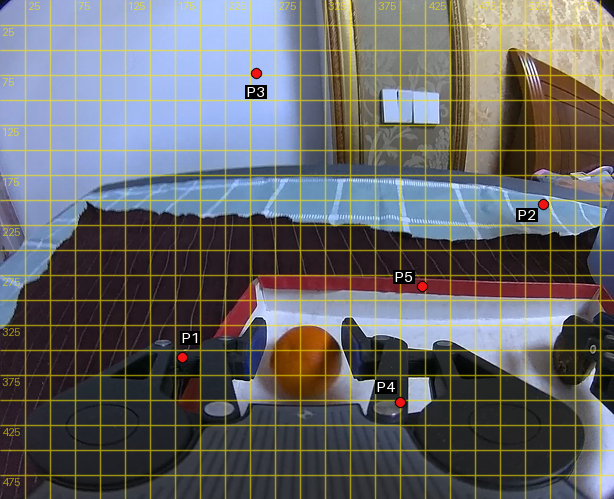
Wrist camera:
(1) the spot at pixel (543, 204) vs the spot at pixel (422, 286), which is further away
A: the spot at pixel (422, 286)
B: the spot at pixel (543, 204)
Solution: B: the spot at pixel (543, 204)
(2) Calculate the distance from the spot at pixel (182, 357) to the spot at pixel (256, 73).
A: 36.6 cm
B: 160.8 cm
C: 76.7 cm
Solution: C: 76.7 cm
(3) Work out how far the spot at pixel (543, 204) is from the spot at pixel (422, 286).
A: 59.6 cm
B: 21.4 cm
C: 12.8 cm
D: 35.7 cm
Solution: D: 35.7 cm
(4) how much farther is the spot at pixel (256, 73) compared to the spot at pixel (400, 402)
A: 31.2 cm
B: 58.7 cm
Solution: B: 58.7 cm
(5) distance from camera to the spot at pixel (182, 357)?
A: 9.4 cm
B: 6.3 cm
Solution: A: 9.4 cm
